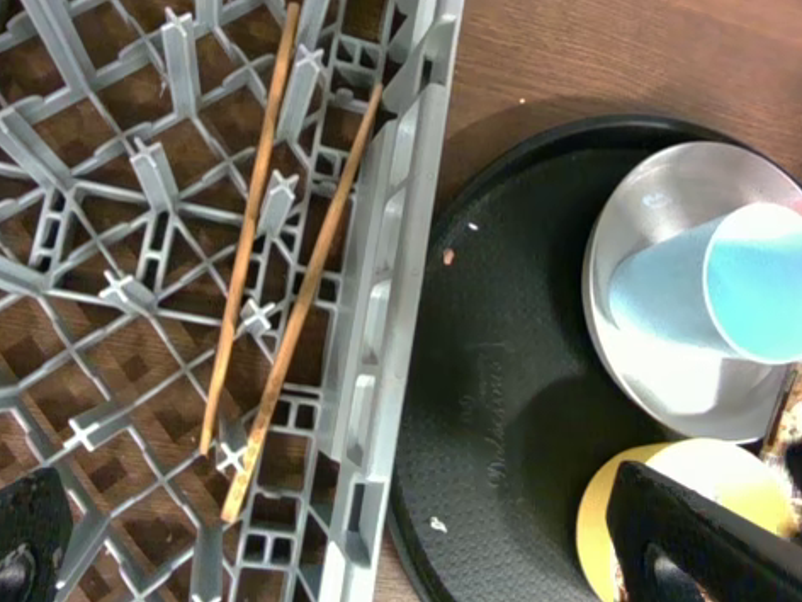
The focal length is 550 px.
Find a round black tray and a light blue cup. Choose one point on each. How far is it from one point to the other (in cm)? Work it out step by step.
Round black tray: pixel (520, 417), depth ≈ 32.4 cm
Light blue cup: pixel (724, 289), depth ≈ 31.8 cm
Offset in the image plane ≈ 13.9 cm
Depth offset = 32.4 - 31.8 = 0.6 cm
Straight-line distance = sqrt(offset in the image plane^2 + depth offset^2) = sqrt(13.9^2 + 0.6^2) = 13.9 cm
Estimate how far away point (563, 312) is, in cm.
33.8
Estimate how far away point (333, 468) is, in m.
0.291
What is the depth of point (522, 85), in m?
0.353
